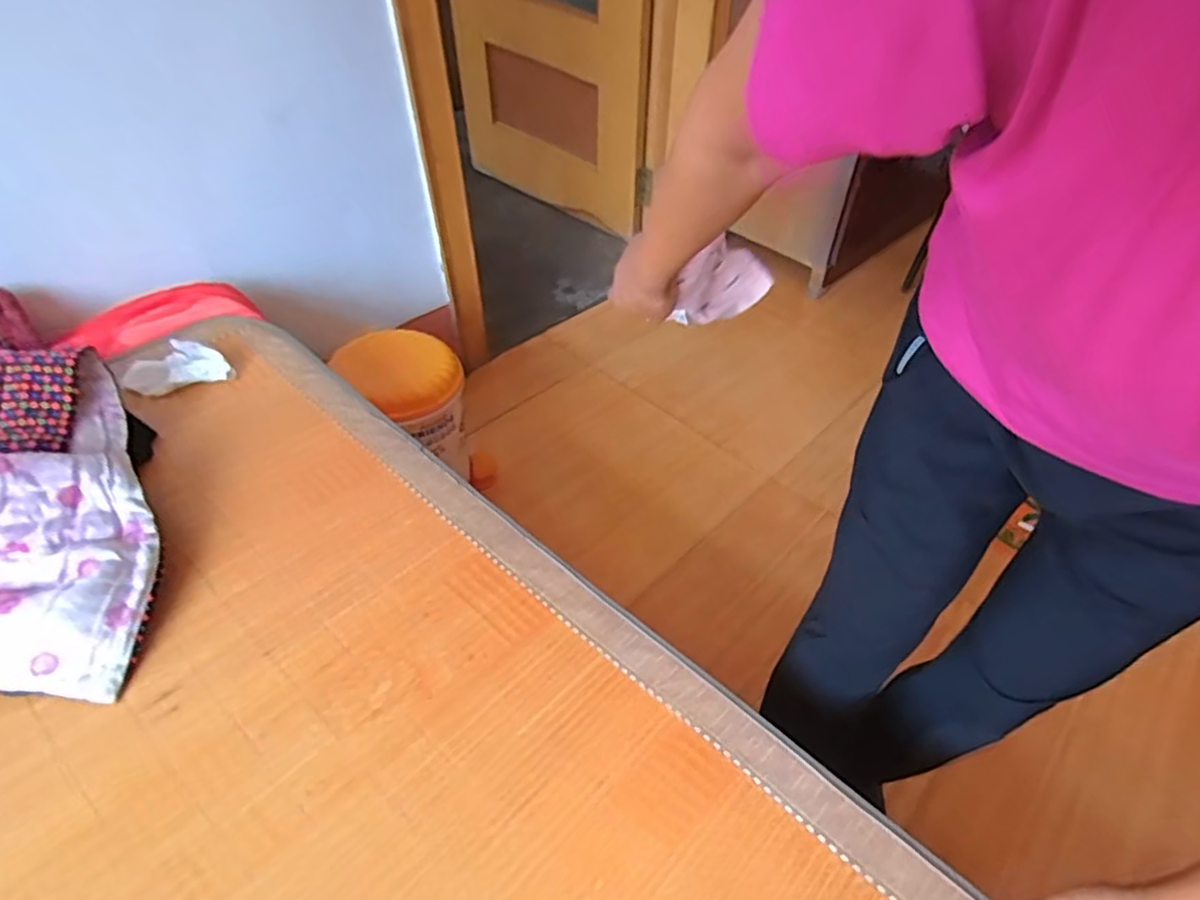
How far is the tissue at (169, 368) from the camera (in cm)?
91.4
